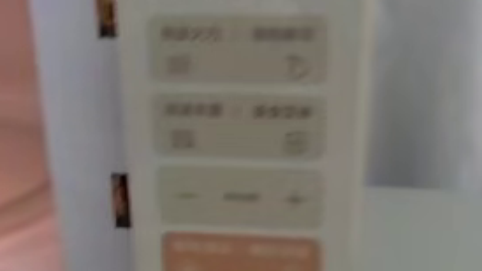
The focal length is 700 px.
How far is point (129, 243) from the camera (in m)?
0.269
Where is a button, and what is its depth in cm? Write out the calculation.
Pixel: (213, 196)
Endpoints: (158, 195), (322, 200)
Size in pixels = sqrt((322 - 158)**2 + (200 - 195)**2) = 164 px
Physical size ~ 5.8 cm
Distance = focal length * physical size / size in pixels = 700 * 5.8 / 164 = 24.8 cm
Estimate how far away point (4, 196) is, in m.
0.389
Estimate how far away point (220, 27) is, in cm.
22.0
